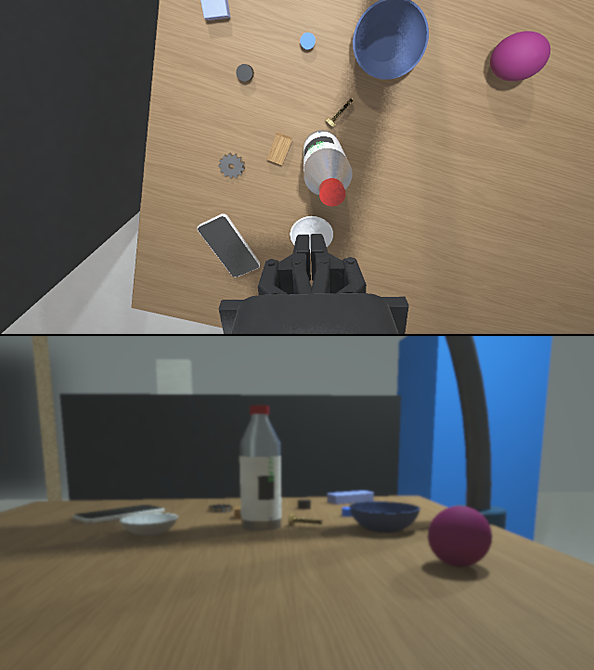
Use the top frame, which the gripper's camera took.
Would a 0.5m advance of the TCP along its approach vector fall short of the cap at (245, 72)? (yes/no)
No
How far left or right, up or down, and forward or back must the fingertips move to reach the bolt at (339, 112)? A rough figure will do.
Right by 0.06m, then up by 0.05m, then forward by 0.30m
how far is the block at (279, 149) away from the gripper tips
A rough figure will do.
0.30m
lateral/vertical alignment correction for the cap at (245, 72)
A rough figure will do.
Left by 0.10m, then up by 0.11m
Before approaching the bottle at (326, 167), how far must I move horizontally and vertically to be lined up? A rough figure will do.
Right by 0.02m, then up by 0.00m
